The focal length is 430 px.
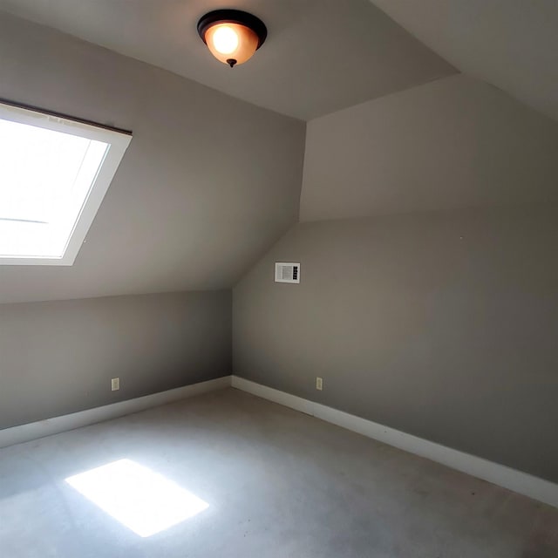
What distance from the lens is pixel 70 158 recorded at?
2547mm

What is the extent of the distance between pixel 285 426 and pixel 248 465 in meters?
0.68

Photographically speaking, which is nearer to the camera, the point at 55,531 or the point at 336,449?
the point at 55,531

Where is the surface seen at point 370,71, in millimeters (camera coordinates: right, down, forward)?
(444, -1004, 2059)

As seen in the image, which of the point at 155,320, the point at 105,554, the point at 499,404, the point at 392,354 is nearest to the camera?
the point at 105,554

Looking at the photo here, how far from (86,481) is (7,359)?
1119 mm

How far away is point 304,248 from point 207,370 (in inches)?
64.7

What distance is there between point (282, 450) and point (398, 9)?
275 centimetres

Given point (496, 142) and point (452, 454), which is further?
point (452, 454)

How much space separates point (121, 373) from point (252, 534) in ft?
6.65

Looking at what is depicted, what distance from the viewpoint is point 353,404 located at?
3441mm

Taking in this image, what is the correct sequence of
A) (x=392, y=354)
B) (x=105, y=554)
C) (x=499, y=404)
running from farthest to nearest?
(x=392, y=354)
(x=499, y=404)
(x=105, y=554)

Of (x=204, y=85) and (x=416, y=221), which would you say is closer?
(x=204, y=85)

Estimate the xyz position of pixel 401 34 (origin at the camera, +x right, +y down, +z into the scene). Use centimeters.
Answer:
(49, -98, 171)

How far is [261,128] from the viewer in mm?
2680

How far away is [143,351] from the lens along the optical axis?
12.6ft

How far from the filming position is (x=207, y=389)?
4.32 metres

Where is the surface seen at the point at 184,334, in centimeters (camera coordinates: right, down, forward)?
(-92, 54, 413)

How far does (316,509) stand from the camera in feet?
7.84

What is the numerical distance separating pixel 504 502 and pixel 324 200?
230 centimetres

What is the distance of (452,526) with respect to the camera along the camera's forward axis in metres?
2.25

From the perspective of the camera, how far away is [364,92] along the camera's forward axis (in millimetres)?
2318

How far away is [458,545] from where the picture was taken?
6.91 feet
